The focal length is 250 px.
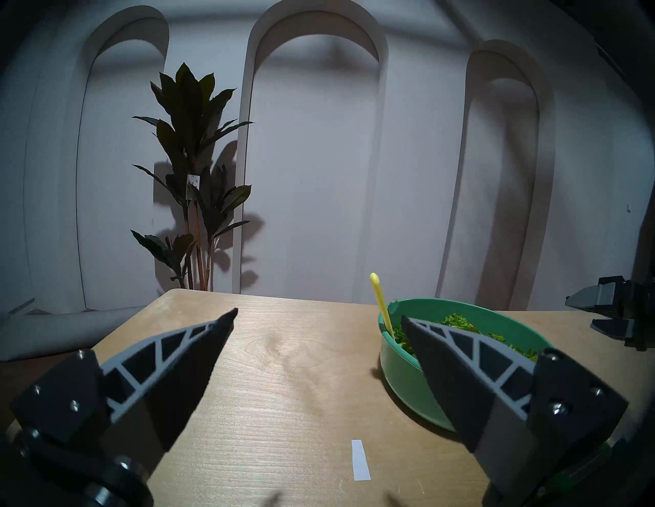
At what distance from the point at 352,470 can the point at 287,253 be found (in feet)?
4.97

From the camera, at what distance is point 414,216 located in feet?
4.83

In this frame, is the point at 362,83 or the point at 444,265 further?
the point at 444,265

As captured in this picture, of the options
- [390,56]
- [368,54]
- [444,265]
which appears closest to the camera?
[390,56]

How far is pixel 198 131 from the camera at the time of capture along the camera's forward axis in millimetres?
1137

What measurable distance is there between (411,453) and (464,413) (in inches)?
8.38

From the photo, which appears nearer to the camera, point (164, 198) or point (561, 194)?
point (164, 198)

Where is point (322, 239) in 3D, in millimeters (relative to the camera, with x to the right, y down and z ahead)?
(7, -78, 1659)

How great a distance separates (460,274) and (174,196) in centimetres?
193.5

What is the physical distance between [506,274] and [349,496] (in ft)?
7.03

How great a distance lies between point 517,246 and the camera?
174.1cm

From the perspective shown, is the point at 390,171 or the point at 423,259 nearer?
the point at 390,171

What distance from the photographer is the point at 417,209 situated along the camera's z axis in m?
1.47

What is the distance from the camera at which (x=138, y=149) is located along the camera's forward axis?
57.76 inches

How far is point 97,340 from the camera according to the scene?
47.96 inches

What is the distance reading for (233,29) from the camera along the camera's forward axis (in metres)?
1.19

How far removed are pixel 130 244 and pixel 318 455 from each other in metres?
1.94

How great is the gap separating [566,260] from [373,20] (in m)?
2.13

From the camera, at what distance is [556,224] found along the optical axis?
152.1 cm

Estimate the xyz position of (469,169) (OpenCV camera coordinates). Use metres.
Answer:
(1.028, -0.571, 1.620)

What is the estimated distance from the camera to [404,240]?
4.930ft

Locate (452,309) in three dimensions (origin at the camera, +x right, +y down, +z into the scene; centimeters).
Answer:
(22.4, 10.0, 40.8)

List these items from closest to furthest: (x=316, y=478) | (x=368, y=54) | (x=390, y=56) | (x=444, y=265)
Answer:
(x=316, y=478) → (x=390, y=56) → (x=368, y=54) → (x=444, y=265)
